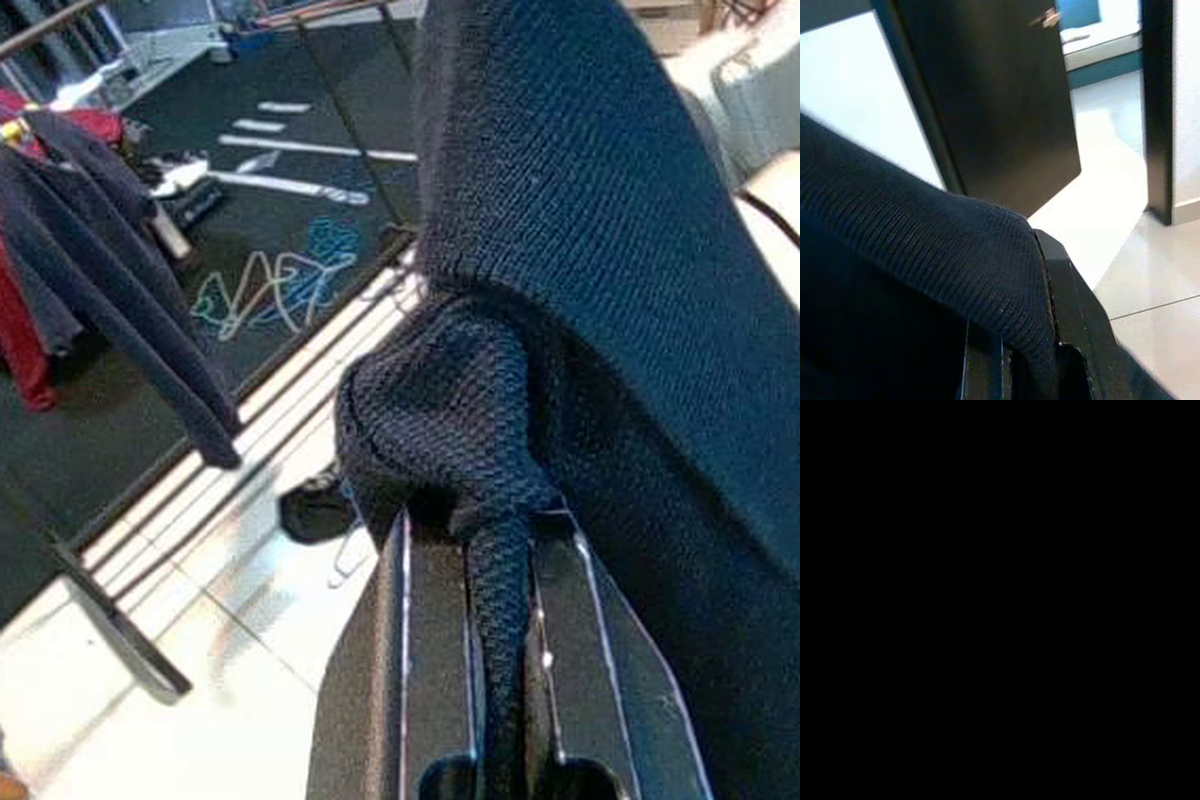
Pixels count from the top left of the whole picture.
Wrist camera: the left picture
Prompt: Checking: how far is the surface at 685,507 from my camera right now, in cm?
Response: 10.4

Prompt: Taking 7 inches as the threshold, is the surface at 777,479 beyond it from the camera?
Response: no

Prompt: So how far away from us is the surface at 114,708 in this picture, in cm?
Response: 125.7

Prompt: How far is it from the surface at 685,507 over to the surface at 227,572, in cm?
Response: 134.6

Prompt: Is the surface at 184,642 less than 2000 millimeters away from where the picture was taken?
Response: yes

